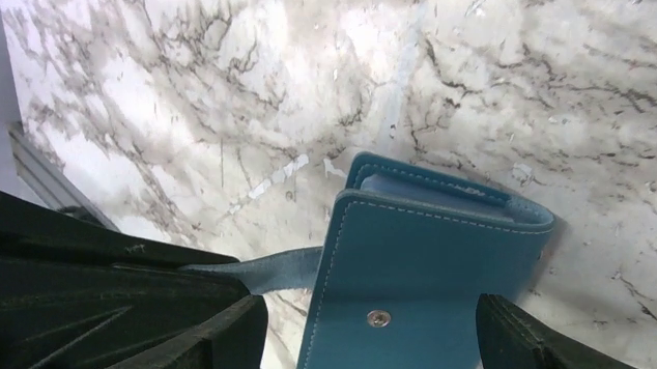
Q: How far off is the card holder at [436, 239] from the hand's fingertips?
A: About 3.0 cm.
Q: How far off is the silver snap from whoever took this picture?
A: About 16.7 cm.
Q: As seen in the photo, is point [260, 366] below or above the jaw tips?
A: Below.
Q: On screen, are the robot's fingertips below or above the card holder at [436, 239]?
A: Below.
